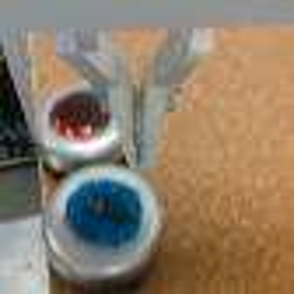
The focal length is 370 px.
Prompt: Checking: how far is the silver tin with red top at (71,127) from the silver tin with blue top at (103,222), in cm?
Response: 7.2 cm

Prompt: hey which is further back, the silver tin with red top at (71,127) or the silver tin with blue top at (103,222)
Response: The silver tin with red top

